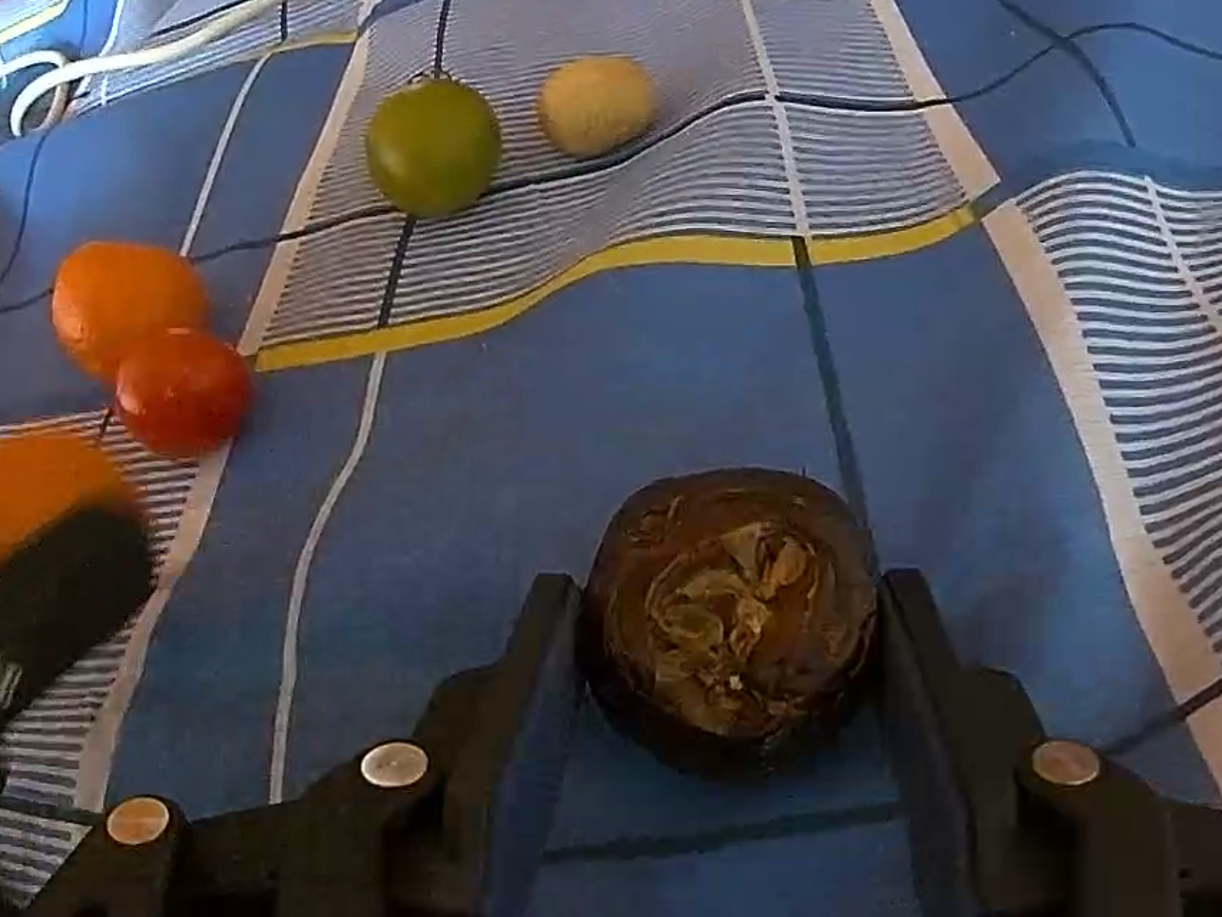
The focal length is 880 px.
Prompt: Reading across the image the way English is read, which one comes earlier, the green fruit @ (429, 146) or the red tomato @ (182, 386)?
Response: the red tomato

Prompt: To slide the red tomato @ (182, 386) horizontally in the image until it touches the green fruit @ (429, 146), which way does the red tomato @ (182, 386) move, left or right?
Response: right

